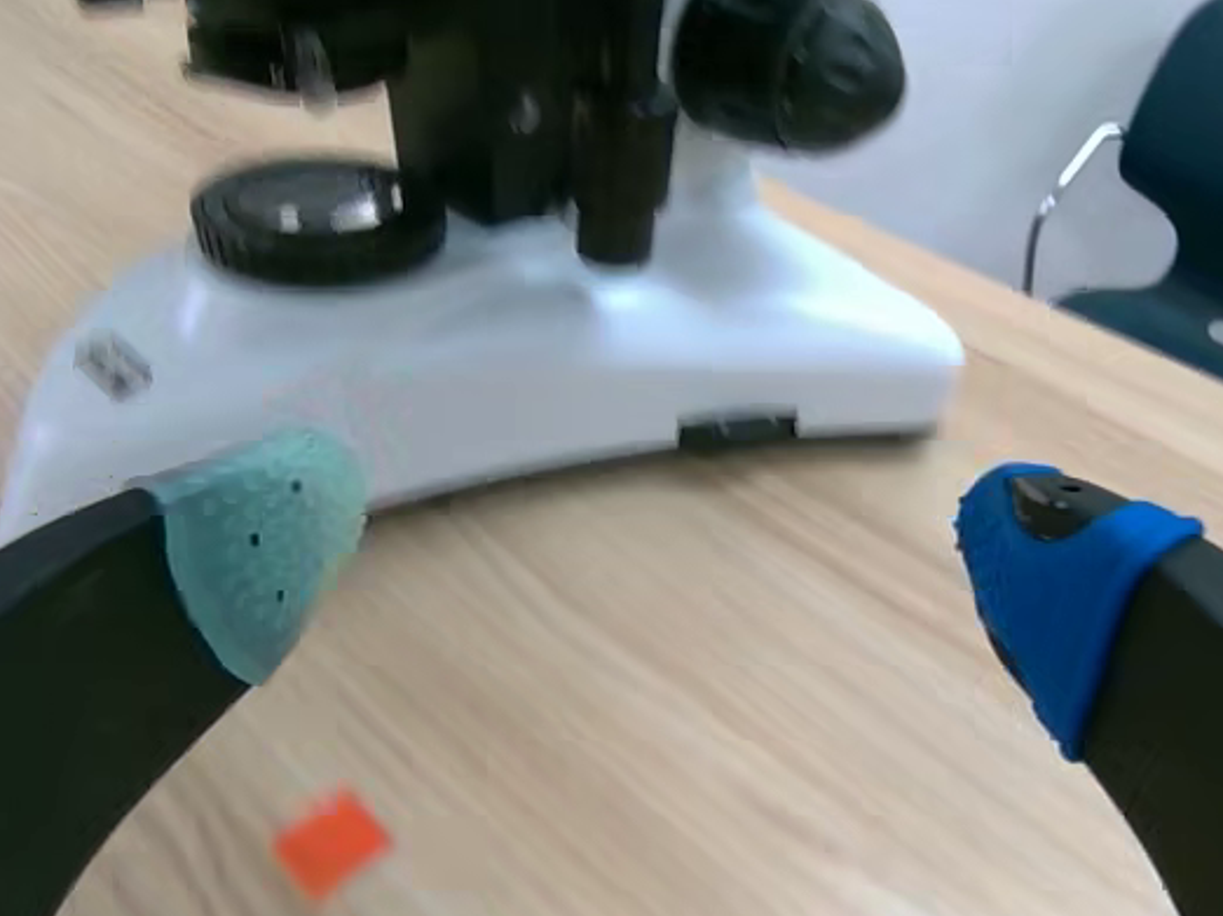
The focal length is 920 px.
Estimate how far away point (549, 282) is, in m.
0.267
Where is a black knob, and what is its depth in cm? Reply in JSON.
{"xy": [788, 62], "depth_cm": 25.2}
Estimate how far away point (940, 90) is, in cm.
111.7
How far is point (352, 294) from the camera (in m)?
0.234
